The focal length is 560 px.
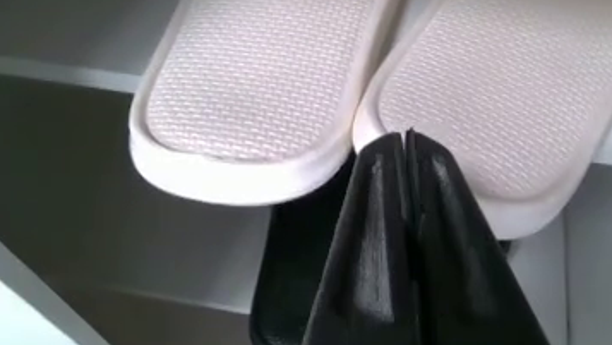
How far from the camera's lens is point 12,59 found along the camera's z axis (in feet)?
0.938

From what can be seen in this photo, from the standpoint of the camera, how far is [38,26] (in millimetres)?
294

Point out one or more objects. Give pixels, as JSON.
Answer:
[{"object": "white slippers", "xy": [275, 47]}]

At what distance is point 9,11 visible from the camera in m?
0.301

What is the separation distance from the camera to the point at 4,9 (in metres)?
0.302
